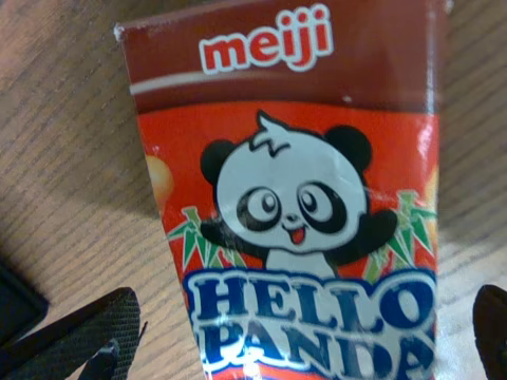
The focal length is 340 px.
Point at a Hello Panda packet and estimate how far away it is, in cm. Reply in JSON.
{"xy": [284, 89], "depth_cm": 5.9}
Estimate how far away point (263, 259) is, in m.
0.071
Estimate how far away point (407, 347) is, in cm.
6.7
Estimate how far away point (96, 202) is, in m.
0.124
